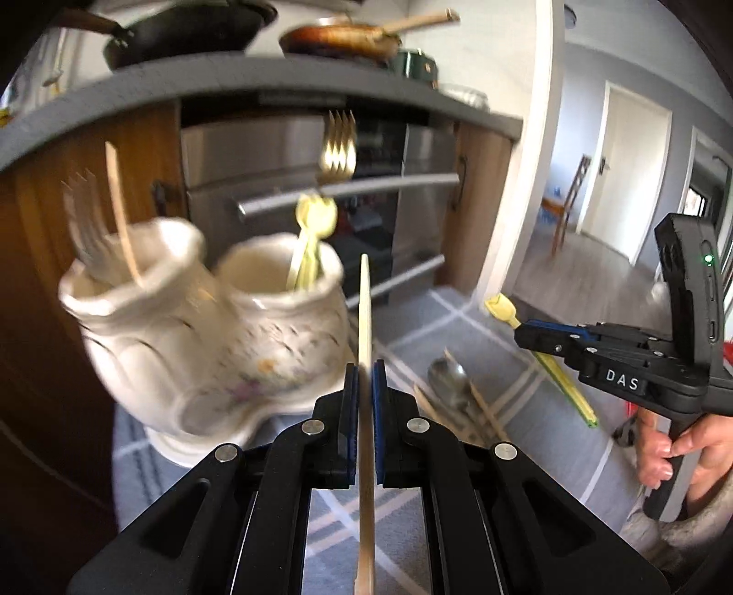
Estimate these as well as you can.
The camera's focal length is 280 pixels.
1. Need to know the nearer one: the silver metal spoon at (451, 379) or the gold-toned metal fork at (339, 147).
the gold-toned metal fork
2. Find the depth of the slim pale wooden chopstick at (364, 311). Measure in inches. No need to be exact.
around 6 inches
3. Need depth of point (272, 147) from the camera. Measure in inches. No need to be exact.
around 12 inches
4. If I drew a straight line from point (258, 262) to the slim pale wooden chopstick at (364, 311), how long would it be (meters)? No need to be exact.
around 0.09 meters
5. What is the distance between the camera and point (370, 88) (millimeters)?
around 324 millimeters
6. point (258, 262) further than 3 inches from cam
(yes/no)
yes
